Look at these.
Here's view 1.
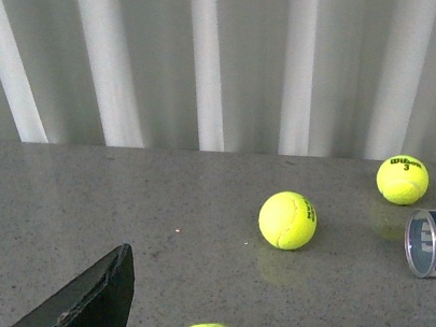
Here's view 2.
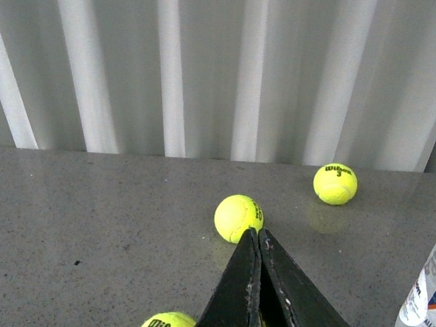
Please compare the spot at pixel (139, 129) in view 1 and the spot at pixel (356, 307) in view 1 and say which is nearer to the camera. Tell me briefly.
The spot at pixel (356, 307) in view 1 is nearer the lens.
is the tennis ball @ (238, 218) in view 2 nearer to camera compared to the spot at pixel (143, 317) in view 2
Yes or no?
no
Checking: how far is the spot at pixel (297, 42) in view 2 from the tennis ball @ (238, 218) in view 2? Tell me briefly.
roughly 32.0 centimeters
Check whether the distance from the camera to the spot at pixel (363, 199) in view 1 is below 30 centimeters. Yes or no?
no
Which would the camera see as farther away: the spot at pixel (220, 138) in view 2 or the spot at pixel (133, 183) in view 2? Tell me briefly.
The spot at pixel (220, 138) in view 2 lies farther out.
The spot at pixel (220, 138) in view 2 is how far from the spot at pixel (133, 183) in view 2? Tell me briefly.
That's roughly 19.4 centimeters.
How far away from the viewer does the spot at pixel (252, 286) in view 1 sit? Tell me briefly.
The depth is 44.9 centimeters.
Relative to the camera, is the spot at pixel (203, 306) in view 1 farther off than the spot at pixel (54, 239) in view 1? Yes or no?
no
